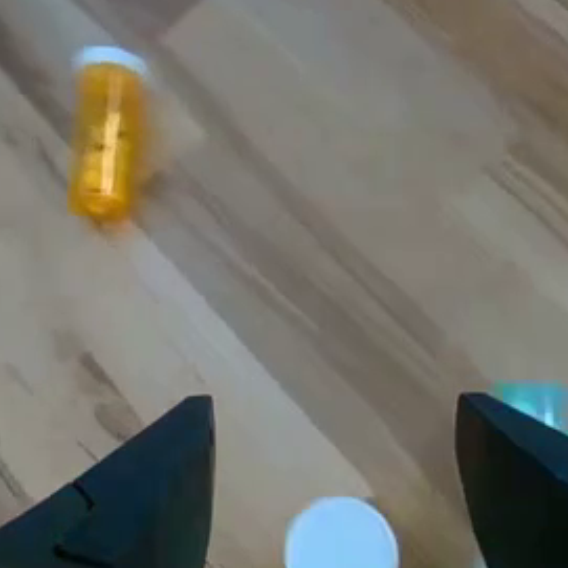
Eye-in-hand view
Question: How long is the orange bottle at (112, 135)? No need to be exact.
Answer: 0.07 m

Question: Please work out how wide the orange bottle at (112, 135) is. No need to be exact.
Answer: 0.03 m

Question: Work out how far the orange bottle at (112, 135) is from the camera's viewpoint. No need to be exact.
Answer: 0.26 m

